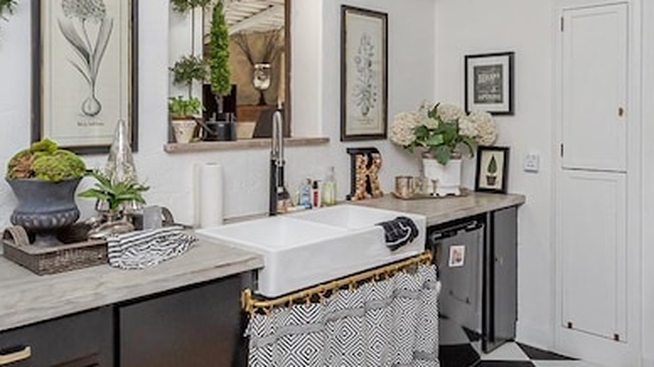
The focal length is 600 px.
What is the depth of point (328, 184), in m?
3.146
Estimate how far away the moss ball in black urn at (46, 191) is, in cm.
191.9
